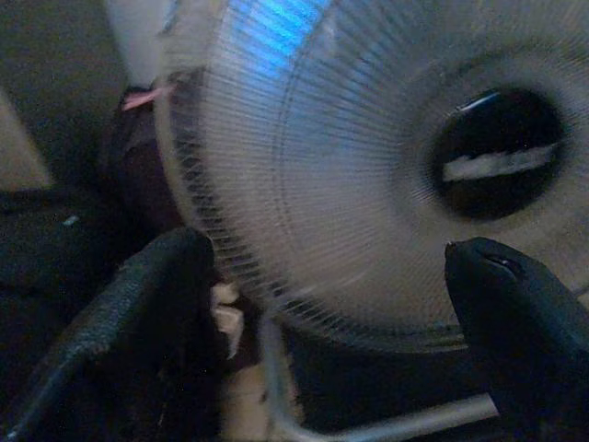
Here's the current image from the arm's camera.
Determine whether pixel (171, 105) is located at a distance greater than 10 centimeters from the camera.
Yes
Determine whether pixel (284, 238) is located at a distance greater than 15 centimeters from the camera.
Yes
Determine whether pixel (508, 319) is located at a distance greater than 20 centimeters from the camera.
No
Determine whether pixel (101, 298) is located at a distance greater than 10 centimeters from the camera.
No
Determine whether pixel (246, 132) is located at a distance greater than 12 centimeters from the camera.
Yes
